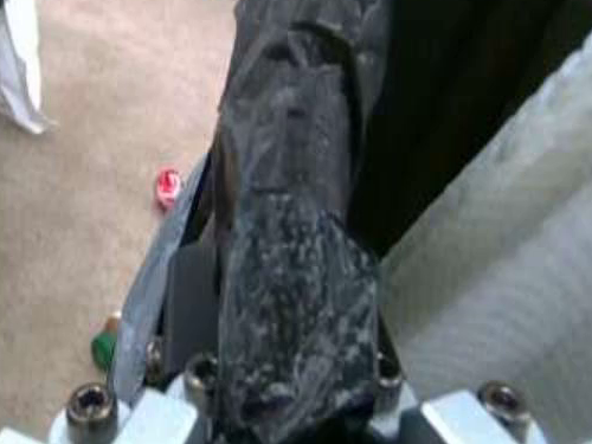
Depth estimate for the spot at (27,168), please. 104.8 centimetres
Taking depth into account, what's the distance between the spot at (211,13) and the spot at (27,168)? 110.3 centimetres
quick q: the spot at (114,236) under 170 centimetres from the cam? Yes
